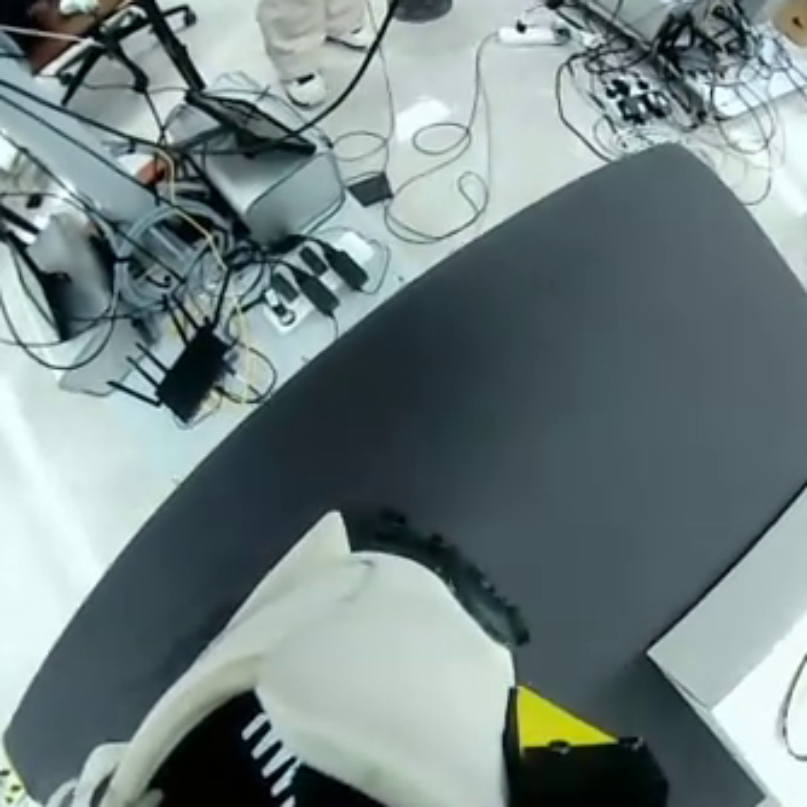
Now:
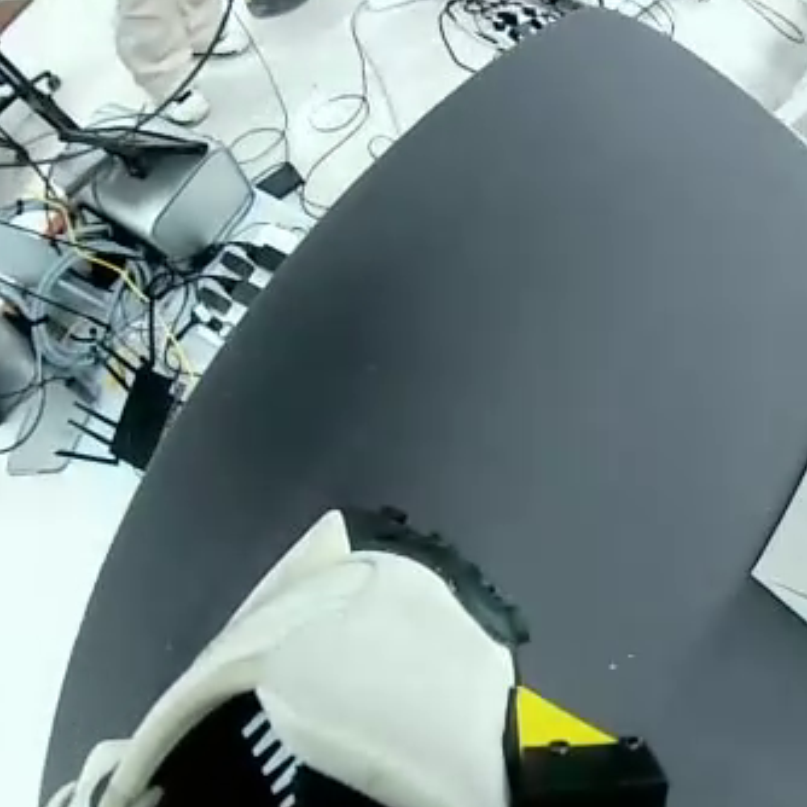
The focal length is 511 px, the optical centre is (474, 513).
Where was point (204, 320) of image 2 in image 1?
[271, 303]
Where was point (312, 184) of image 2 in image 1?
[399, 201]
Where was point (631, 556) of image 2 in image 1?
[554, 612]
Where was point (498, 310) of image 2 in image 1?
[504, 405]
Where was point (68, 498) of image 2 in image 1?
[106, 424]
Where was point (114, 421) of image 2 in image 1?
[166, 367]
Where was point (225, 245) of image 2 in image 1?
[307, 239]
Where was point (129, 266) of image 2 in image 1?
[216, 233]
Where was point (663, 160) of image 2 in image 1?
[676, 304]
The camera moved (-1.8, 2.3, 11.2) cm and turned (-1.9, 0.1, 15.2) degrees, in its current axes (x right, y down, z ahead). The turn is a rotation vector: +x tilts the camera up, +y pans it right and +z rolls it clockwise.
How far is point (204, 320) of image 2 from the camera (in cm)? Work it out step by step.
Match in image 1: (271, 303)
Lens distortion: too large to triangulate
Estimated depth ≈ 86.1 cm
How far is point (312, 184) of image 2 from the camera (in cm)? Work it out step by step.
Match in image 1: (399, 201)
Lens distortion: too large to triangulate
Estimated depth ≈ 99.1 cm
